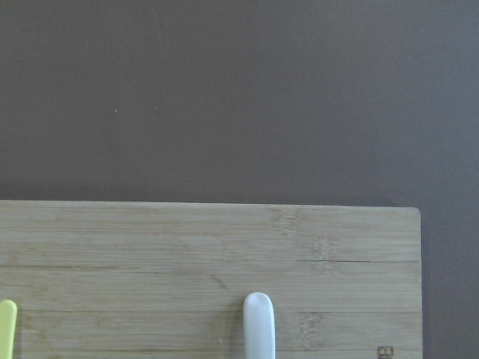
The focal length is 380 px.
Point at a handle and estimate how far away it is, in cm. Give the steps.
Location: (258, 317)
Endpoints: (245, 344), (274, 344)
Apparent size = 274 - 245 = 29 px
Actual size: about 1.6 cm
Depth = focal length * actual size / apparent size = 380 * 1.6 / 29 = 21.0 cm
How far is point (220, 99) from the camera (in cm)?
24.9
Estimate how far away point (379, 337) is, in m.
0.227
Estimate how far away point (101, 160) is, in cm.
24.1
